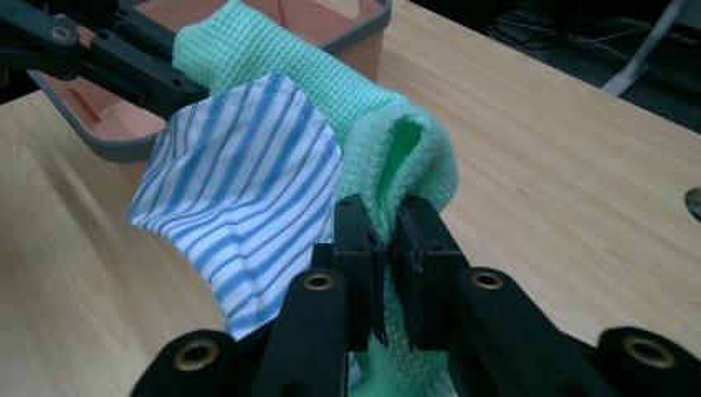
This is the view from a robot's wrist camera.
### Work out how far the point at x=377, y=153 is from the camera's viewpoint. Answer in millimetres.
Roughly 98 mm from the viewpoint.

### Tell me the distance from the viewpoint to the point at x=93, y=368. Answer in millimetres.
Somewhere near 221 mm.

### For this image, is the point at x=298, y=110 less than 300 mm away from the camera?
yes

